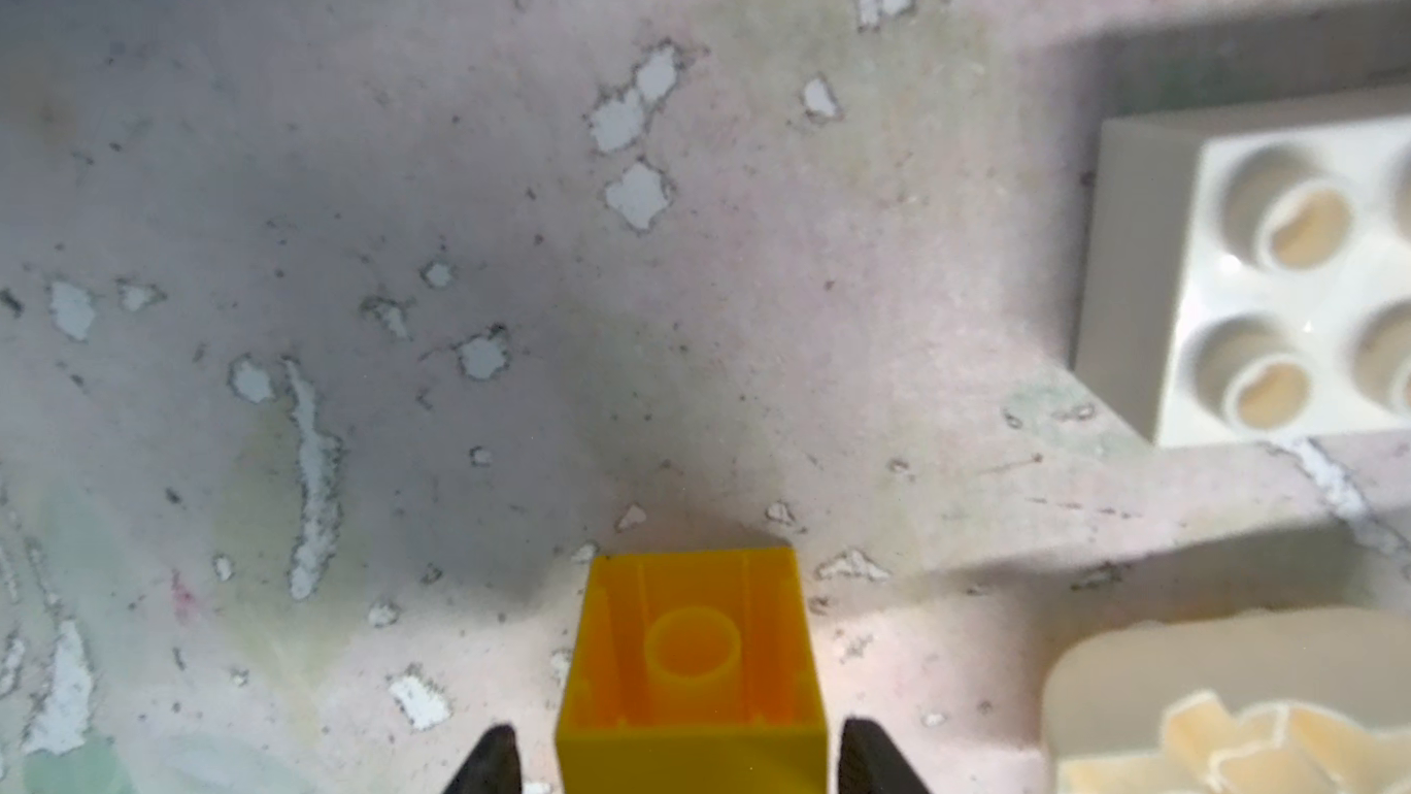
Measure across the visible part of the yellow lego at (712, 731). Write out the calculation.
Physical size ≈ 3.1 cm
Endpoints: (557, 731), (826, 731)
Size in the image = 826 − 557 = 269 px
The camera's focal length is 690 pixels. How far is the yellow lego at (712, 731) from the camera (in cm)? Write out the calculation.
Distance = focal length × physical size ÷ size in the image = 690 × 3.1 ÷ 269 = 8.0 cm
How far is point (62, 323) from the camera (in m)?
0.094
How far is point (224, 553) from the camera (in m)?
0.108
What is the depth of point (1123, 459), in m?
0.097
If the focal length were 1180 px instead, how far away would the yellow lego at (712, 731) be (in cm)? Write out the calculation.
Distance = focal length × physical size ÷ size in the image = 1180 × 3.1 ÷ 269 = 13.6 cm
